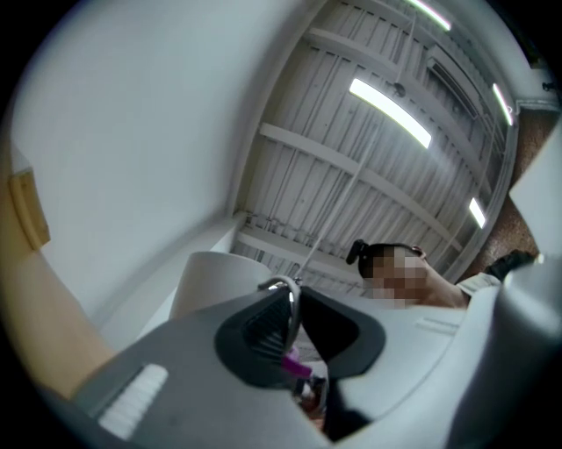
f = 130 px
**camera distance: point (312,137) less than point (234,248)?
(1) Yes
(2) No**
(1)

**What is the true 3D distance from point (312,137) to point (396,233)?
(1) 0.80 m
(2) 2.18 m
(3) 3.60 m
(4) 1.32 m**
(2)

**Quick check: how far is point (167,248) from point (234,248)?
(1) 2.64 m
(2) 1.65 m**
(2)

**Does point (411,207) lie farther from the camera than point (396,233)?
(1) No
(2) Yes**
(1)

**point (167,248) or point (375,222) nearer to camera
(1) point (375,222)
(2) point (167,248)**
(2)

